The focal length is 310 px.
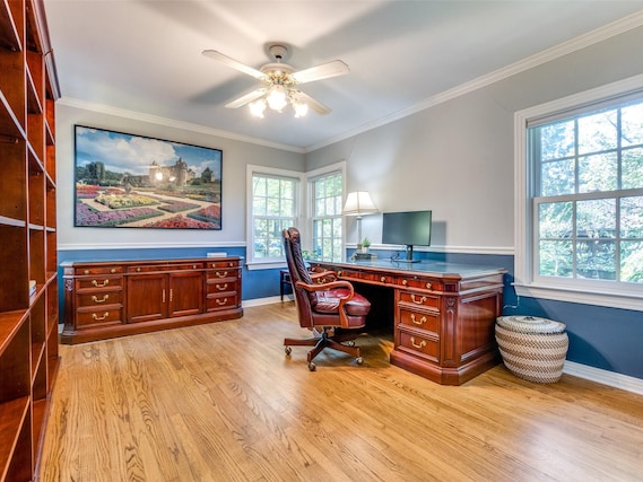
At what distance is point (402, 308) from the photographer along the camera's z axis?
8.37ft

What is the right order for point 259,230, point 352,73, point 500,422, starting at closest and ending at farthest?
point 500,422 → point 352,73 → point 259,230

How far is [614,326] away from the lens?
87.3 inches

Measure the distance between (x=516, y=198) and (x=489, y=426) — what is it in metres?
1.84

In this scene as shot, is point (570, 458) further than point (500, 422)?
No

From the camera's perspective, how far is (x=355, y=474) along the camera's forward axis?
1.41 metres

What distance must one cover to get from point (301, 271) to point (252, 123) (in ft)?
8.18

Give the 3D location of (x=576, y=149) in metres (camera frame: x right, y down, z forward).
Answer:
(2.03, -0.73, 2.46)

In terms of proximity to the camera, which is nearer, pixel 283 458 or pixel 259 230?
pixel 283 458

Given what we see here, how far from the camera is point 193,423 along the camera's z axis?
70.5 inches

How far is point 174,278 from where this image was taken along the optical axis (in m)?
3.63

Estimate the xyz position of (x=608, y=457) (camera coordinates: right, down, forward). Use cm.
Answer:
(140, 106, 151)

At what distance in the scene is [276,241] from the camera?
5.04 metres

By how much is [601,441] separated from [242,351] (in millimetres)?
2537

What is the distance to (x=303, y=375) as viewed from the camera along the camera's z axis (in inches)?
94.6

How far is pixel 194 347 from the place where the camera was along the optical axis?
118 inches

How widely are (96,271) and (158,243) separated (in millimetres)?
858

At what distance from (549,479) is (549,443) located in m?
0.30

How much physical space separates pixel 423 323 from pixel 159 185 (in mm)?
3486

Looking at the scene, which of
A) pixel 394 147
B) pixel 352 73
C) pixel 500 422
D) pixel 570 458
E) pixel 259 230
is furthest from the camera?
pixel 259 230

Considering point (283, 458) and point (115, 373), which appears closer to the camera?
point (283, 458)

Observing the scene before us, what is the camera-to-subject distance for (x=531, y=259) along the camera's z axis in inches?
104

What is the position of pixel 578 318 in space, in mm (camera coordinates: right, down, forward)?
(1973, 599, 2382)
